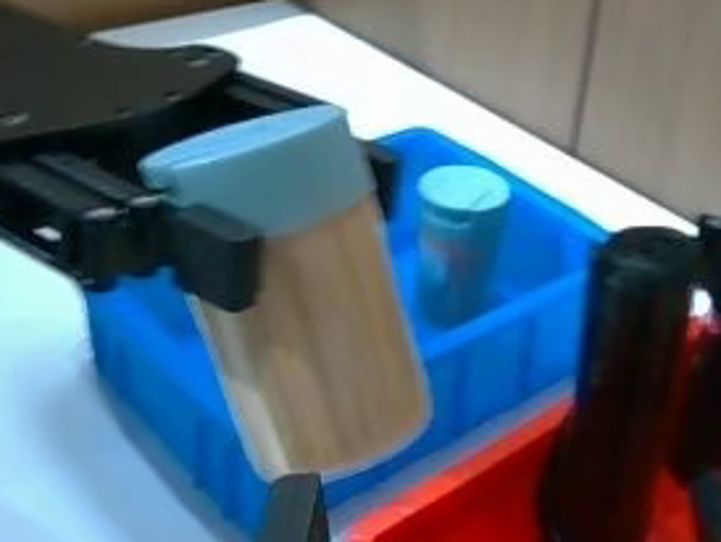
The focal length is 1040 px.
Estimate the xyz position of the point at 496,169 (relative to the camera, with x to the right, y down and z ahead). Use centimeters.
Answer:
(7.8, -5.8, 58.8)

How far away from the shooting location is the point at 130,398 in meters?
0.524

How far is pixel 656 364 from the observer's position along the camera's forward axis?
0.370m

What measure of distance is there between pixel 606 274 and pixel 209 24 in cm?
65.4

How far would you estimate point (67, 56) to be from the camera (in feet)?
0.923

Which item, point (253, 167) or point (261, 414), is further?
point (261, 414)

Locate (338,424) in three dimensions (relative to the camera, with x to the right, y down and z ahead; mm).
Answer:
(-4, 35, 246)

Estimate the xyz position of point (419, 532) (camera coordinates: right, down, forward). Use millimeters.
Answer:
(23, 96, 393)

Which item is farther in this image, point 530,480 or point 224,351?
point 530,480

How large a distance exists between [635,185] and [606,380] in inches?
15.10

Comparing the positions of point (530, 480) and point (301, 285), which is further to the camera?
point (530, 480)

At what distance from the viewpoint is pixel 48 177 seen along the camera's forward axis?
0.236 meters

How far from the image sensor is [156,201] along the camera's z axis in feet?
0.751

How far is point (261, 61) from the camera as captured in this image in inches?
34.60

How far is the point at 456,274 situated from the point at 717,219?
0.550 ft

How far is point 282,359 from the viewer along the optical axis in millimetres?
241

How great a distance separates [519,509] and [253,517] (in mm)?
111

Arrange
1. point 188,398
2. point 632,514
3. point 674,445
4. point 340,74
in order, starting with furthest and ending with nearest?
point 340,74
point 674,445
point 188,398
point 632,514

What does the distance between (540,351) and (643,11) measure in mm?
279

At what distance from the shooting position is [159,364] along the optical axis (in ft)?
1.512

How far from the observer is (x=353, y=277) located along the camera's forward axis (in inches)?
9.50

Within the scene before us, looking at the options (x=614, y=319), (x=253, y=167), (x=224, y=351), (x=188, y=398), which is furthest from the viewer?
(x=188, y=398)

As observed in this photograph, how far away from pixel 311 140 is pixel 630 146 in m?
0.533
